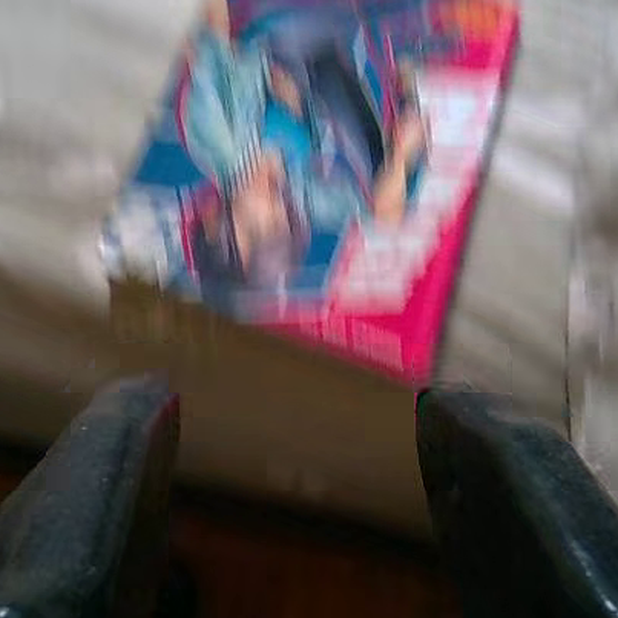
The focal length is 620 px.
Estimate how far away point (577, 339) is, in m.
0.26
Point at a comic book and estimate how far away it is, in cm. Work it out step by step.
Location: (299, 195)
Edges: (164, 109), (474, 195)
Span in pixels = √((474 - 164)² + (195 - 109)²) = 322 px
Physical span ≈ 14.6 cm
Depth = focal length × physical span / span in pixels = 620 × 14.6 / 322 = 28.1 cm
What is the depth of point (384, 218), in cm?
27.4
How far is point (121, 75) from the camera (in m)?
0.28
